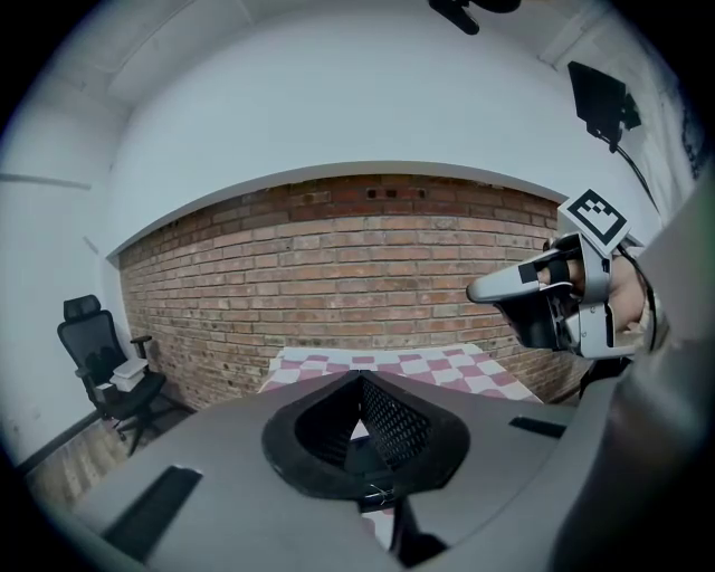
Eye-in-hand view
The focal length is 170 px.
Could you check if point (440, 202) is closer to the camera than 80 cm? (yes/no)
yes
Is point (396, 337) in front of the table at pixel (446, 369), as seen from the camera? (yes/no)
no
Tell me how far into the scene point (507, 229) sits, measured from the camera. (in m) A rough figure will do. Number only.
0.58
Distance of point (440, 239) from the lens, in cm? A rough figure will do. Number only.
60
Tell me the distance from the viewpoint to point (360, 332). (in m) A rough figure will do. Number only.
0.67
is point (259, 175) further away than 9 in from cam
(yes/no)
yes
